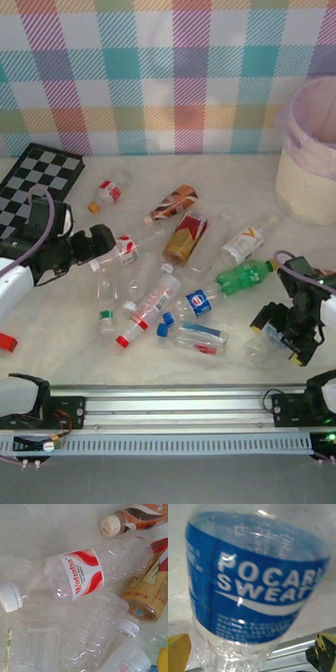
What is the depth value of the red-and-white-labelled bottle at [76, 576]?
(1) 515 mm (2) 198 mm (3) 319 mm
2
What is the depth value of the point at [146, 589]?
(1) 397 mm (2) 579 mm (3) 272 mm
3
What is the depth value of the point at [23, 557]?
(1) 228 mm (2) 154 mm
1
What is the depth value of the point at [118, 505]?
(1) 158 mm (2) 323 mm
2
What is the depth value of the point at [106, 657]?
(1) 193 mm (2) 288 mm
2
